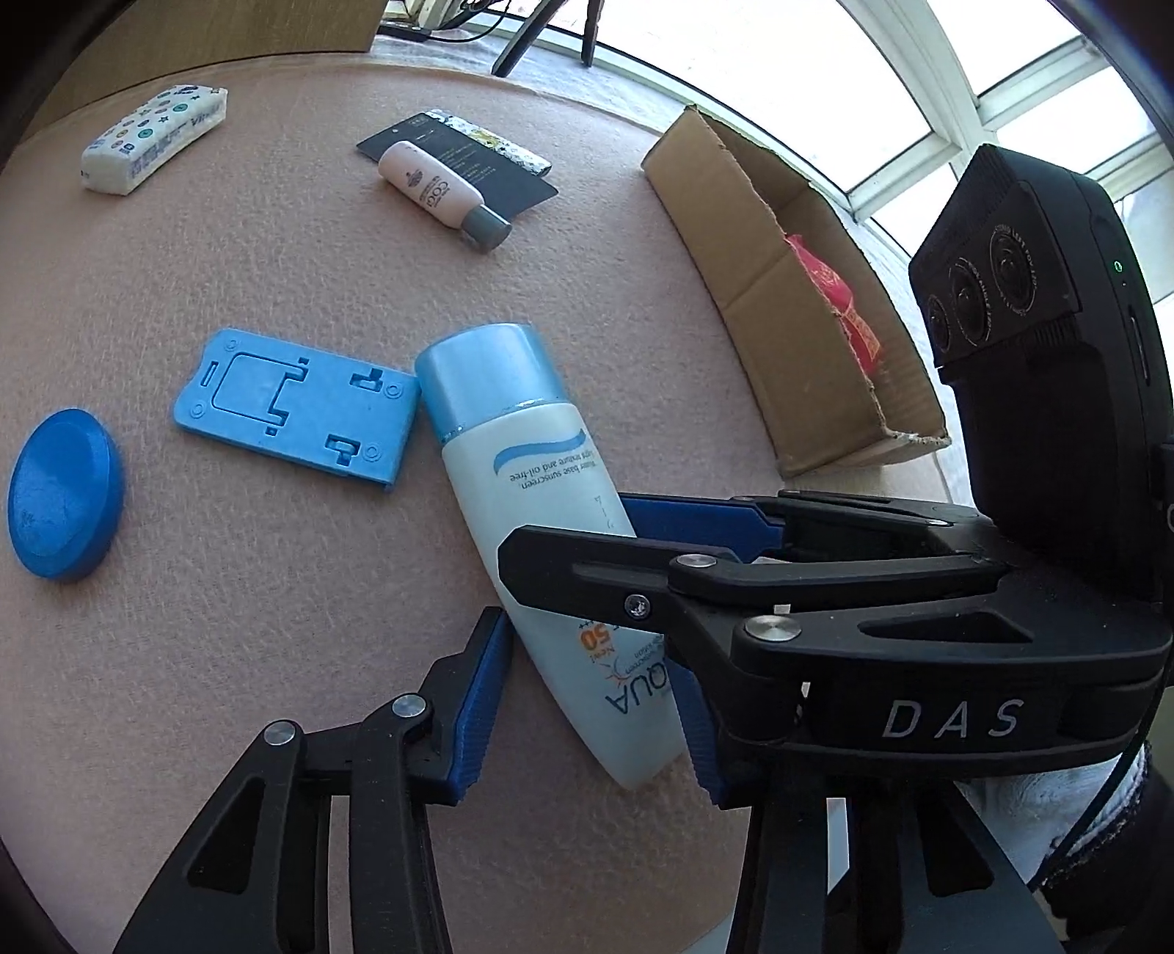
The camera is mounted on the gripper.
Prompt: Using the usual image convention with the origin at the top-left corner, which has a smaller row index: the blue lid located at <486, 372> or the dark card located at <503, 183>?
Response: the dark card

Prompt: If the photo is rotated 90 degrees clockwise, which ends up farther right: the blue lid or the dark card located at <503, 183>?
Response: the dark card

